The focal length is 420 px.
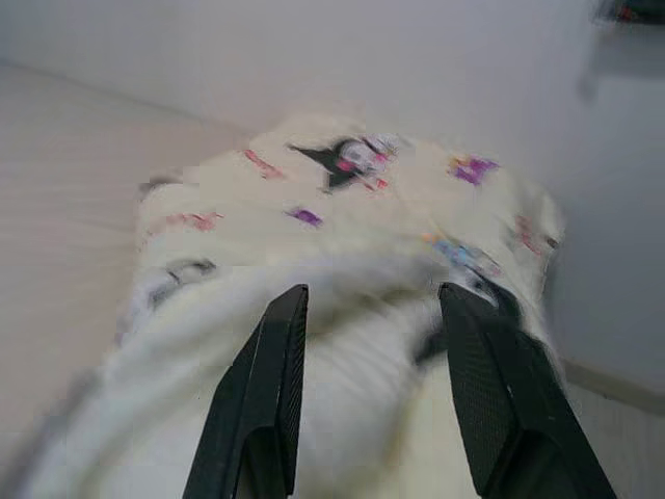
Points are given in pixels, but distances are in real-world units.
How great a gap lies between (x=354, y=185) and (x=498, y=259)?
0.299m

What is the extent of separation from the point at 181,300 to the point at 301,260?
9.6 centimetres

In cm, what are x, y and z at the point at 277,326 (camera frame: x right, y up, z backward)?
(-1.2, -1.7, -8.8)

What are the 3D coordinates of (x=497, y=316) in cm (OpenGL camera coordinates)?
(3.5, -1.5, -9.0)

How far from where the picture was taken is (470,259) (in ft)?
1.757

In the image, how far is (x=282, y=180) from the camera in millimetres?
747

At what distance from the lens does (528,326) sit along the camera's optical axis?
1.495 ft

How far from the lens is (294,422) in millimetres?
85

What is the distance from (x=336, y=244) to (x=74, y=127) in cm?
85.6

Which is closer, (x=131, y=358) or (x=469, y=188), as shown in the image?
(x=131, y=358)

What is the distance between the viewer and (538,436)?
0.066 metres

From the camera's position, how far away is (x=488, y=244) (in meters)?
0.565

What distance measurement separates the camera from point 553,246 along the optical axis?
2.279 ft

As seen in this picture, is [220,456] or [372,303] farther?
[372,303]

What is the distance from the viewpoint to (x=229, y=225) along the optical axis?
0.507 m

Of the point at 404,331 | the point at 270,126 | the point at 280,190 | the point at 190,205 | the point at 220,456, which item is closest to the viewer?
the point at 220,456

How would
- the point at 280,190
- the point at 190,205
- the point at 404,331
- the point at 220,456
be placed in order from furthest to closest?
the point at 280,190
the point at 190,205
the point at 404,331
the point at 220,456

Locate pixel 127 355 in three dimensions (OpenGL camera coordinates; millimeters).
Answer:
(-139, -73, -282)

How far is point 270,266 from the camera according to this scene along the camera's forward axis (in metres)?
0.327

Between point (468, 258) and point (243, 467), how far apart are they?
1.669 ft

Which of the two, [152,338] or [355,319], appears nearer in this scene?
[152,338]

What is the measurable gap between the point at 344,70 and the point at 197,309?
702mm

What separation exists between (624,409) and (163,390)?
1.034 metres
